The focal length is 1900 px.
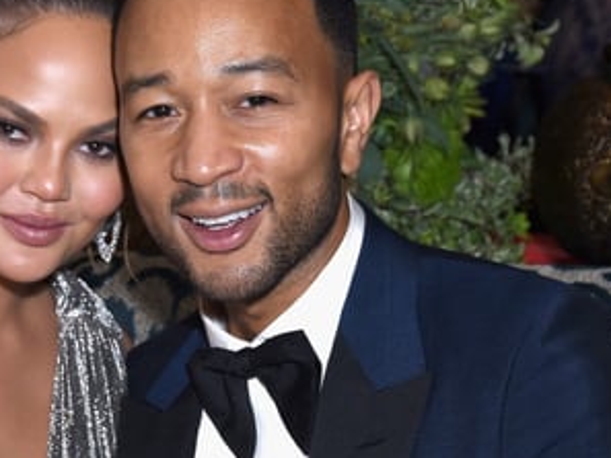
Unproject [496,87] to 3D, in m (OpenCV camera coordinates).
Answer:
(0.48, -0.36, 4.87)

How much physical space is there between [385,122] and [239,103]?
1.83ft

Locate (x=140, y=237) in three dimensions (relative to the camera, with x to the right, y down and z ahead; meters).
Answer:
(-0.21, 0.01, 2.42)

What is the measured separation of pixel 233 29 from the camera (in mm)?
1843

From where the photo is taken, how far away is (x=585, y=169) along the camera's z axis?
2414mm

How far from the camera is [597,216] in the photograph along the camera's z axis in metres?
2.42

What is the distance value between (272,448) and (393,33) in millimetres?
656

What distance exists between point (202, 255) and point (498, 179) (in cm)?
70

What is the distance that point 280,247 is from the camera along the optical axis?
1.86m

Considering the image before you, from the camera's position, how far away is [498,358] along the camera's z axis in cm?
180

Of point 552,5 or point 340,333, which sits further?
point 552,5

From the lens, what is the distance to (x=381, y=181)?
239 cm

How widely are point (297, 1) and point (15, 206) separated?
13.9 inches

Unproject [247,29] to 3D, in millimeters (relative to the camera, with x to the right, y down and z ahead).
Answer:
(-56, -192, 1845)

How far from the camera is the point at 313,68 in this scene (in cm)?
188

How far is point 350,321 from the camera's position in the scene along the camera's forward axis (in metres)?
1.89

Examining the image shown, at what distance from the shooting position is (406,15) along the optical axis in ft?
7.79

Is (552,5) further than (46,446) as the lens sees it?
Yes

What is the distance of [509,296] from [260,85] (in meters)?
0.32

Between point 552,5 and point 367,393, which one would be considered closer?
point 367,393

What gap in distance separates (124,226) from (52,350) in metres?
0.19
